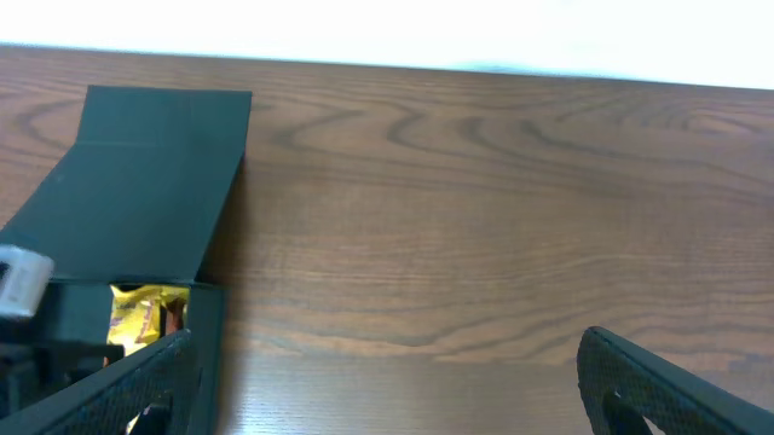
the box lid at [159, 169] distance (gripper tips) (centimetres) = 43.2
